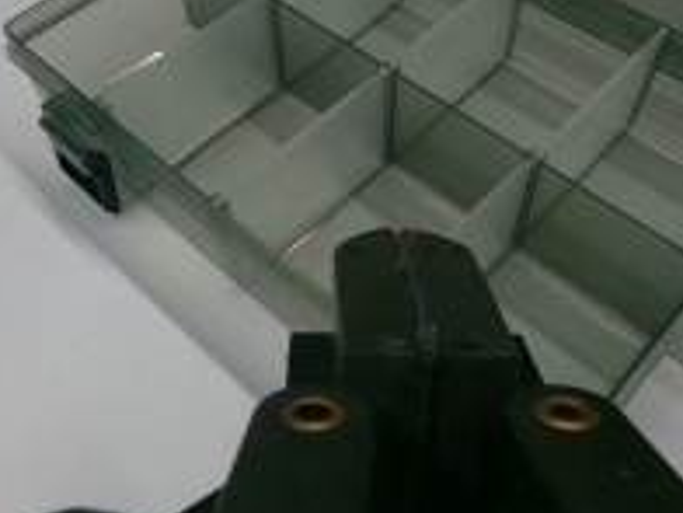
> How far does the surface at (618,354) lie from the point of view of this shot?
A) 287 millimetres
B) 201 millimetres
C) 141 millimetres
B
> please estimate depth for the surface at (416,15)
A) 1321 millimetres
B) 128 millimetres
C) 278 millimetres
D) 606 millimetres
C
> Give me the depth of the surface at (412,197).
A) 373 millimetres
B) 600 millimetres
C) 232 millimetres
C
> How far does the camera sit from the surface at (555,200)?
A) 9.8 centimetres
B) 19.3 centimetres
B
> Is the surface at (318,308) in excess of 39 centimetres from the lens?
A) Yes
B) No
B
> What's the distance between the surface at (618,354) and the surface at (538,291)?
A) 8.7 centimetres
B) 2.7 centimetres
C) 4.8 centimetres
B
